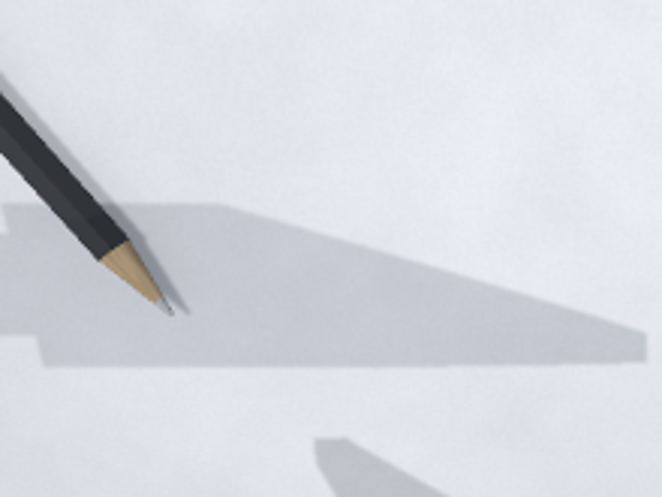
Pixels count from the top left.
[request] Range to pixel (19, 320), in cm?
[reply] Approx. 18.1 cm
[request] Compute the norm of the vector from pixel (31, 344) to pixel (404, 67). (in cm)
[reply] Approx. 9.2 cm
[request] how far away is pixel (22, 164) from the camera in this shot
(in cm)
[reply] Approx. 16.2 cm
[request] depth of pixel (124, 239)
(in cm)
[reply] Approx. 16.4 cm
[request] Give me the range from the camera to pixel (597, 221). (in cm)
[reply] Approx. 14.2 cm
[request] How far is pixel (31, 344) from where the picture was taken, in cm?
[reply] Approx. 18.2 cm
